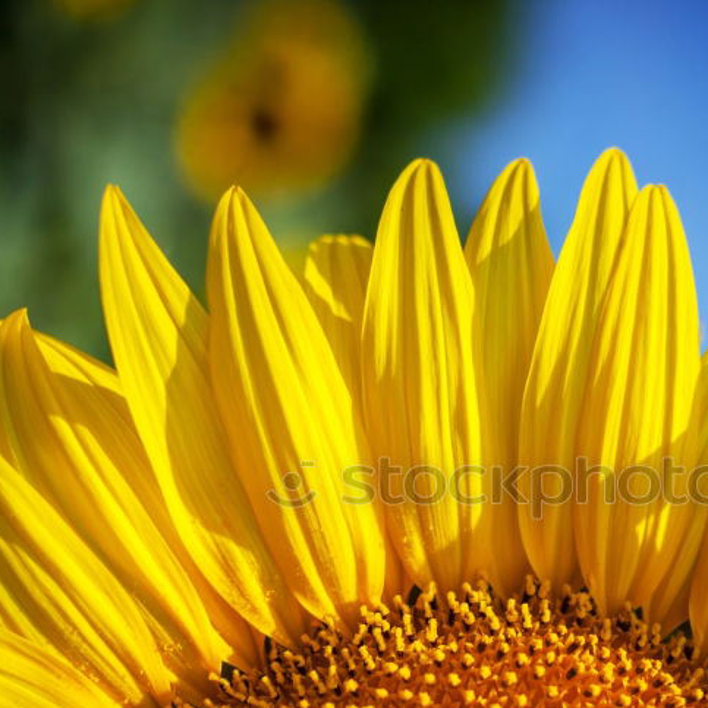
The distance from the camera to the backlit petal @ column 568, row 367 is 30.0 cm.
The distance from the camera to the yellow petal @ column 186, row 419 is 30.0 cm.
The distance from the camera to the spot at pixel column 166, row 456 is 29.8 cm.
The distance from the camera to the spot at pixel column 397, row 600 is 30.6 cm.
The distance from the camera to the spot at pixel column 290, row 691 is 30.1 cm.
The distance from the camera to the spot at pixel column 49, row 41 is 33.9 cm.
